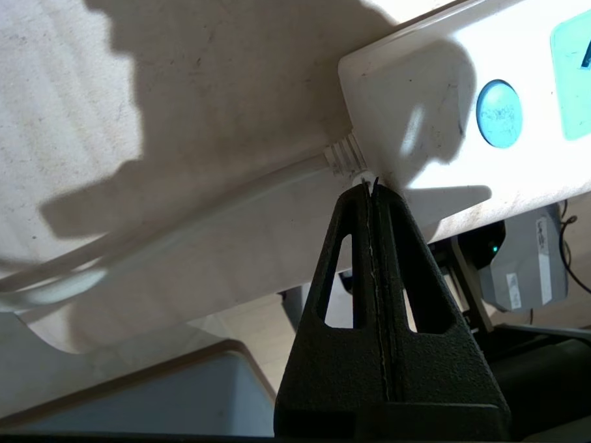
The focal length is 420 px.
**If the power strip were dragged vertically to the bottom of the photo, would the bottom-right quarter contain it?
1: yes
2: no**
1

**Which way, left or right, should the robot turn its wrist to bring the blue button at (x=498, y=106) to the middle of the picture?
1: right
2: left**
1

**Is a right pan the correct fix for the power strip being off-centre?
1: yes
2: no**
1

